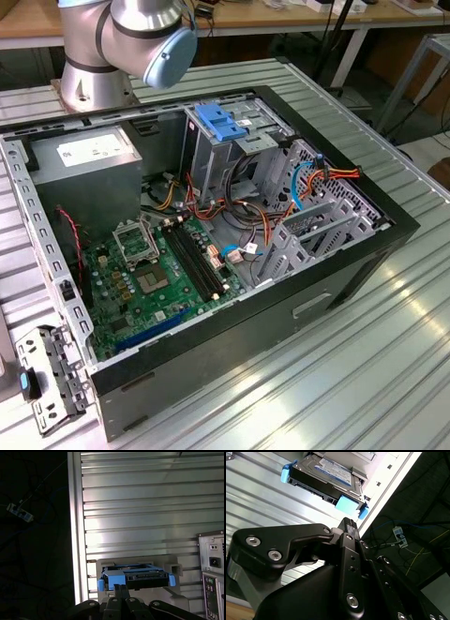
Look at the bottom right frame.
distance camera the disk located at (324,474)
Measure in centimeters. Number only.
20.7
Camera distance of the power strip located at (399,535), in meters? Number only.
1.317
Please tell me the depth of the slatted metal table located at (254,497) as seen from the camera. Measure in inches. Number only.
14.3
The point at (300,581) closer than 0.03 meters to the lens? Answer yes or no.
no
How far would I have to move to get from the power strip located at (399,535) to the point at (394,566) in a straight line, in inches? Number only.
51.1
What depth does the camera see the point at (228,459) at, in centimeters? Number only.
30.1
